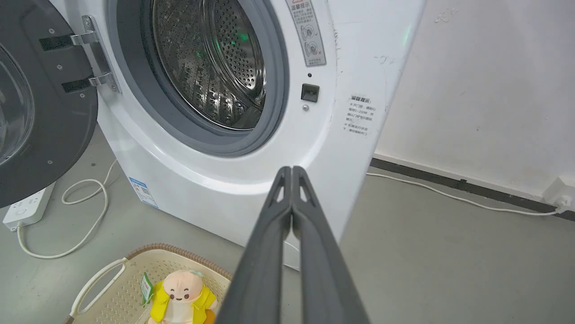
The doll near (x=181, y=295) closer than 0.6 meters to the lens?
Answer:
Yes.
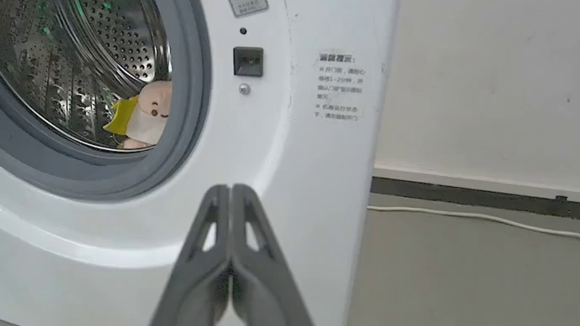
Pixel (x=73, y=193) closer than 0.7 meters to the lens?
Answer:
Yes.
